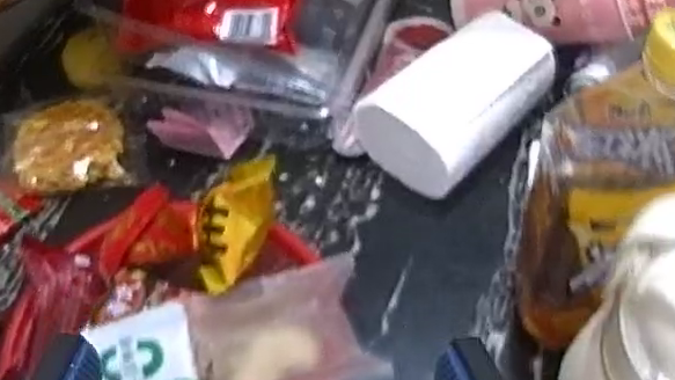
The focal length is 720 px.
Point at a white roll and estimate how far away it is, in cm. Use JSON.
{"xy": [453, 106], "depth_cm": 43.4}
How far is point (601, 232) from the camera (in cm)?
28.1
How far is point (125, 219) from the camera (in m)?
0.359
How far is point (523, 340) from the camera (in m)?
0.380
